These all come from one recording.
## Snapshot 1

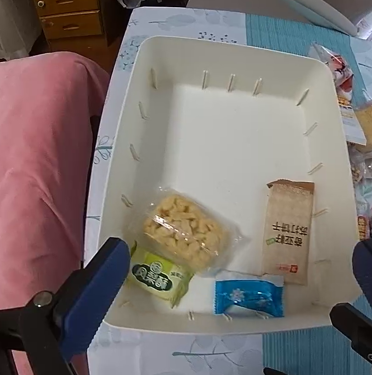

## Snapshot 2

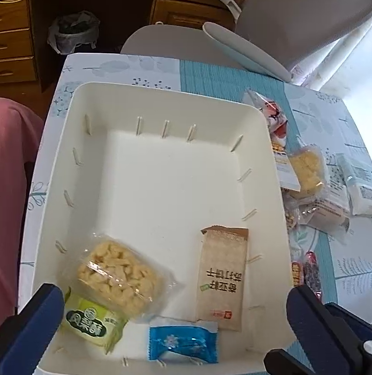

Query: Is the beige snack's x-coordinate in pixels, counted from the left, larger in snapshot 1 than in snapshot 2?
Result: Yes
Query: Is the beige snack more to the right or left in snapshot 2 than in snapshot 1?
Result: Left
